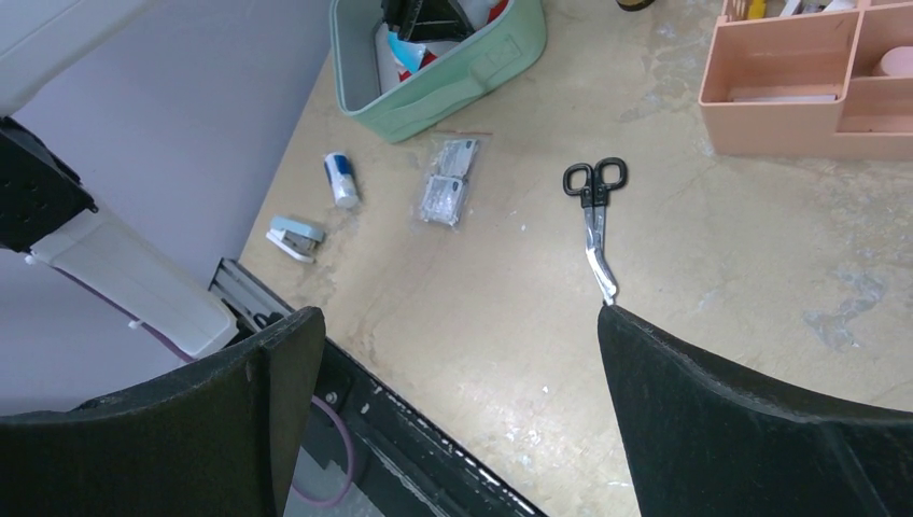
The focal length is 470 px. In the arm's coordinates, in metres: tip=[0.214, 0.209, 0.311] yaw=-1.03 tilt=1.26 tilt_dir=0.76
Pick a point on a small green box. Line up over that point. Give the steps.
Small green box: pixel (502, 49)
Where the gripper would land: (665, 372)
Gap right in the picture ≈ -0.107 m
Gap up in the picture ≈ 0.331 m
Picture right, in the arm's axes = (cos(yaw), sin(yaw)) = (cos(-1.03), sin(-1.03)) = (0.515, -0.857)
Picture up, in the arm's axes = (-sin(yaw), cos(yaw)) = (0.857, 0.515)
Move = gap right · picture right + gap up · picture up = -0.107 · (0.515, -0.857) + 0.331 · (0.857, 0.515) = (0.229, 0.262) m
New position = tip + move = (0.214, 0.209) + (0.229, 0.262) = (0.443, 0.471) m
Distance to move = √(0.229² + 0.262²) = 0.348 m
Lined up to begin with (within 0.02 m)? 0.348 ≥ 0.02, so no
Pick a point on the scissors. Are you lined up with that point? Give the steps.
Scissors: pixel (594, 191)
Where the gripper would land: (665, 372)
Gap right in the picture ≈ -0.041 m
Gap up in the picture ≈ 0.172 m
Picture right, in the arm's axes = (cos(yaw), sin(yaw)) = (cos(-1.03), sin(-1.03)) = (0.515, -0.857)
Picture up, in the arm's axes = (-sin(yaw), cos(yaw)) = (0.857, 0.515)
Move = gap right · picture right + gap up · picture up = -0.041 · (0.515, -0.857) + 0.172 · (0.857, 0.515) = (0.126, 0.124) m
New position = tip + move = (0.214, 0.209) + (0.126, 0.124) = (0.340, 0.333) m
Distance to move = √(0.126² + 0.124²) = 0.177 m
Lined up (within 0.02 m)? 0.177 ≥ 0.02, so no
